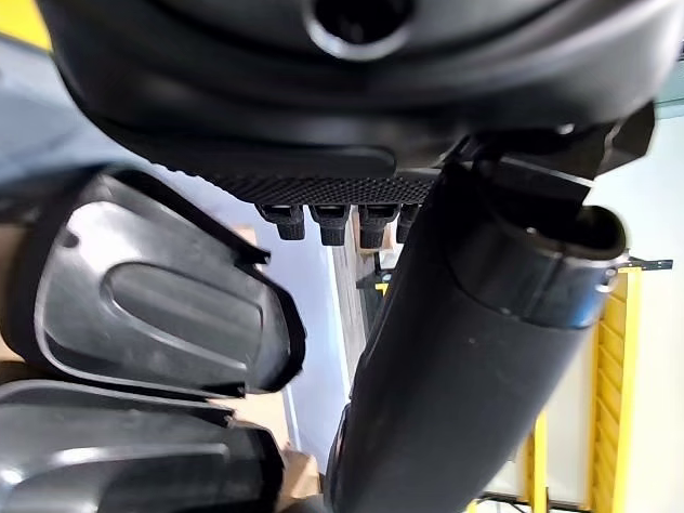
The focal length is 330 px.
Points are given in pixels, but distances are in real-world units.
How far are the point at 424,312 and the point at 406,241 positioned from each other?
0.052 ft

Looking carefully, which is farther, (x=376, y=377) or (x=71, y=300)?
(x=71, y=300)

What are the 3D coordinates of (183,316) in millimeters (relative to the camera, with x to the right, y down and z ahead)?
(-128, 49, 270)

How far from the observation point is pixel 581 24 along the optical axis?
3.8 cm

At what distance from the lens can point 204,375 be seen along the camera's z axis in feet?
0.914

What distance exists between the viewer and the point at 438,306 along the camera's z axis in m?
0.060

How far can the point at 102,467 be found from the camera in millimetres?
207

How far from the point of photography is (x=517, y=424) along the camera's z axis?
0.065 meters

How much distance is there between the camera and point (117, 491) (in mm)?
212

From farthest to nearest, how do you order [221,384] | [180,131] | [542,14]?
[221,384] > [180,131] > [542,14]

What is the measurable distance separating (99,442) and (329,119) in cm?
25.6

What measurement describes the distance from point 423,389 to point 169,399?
246mm

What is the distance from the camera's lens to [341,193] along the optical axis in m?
0.093

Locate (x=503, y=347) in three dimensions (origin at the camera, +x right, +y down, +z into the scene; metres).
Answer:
(0.030, 0.017, 0.059)

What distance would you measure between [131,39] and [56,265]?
0.210m

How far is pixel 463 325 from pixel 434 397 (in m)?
0.018

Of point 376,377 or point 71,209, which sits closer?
point 376,377

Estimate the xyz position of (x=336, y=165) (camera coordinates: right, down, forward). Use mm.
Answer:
(-1, -17, 63)

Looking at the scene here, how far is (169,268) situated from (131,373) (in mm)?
80

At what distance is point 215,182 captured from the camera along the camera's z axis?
0.262 feet

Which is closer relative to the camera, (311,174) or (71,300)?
(311,174)

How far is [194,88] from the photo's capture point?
53 mm

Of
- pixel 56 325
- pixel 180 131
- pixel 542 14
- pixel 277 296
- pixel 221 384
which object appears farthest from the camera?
pixel 277 296
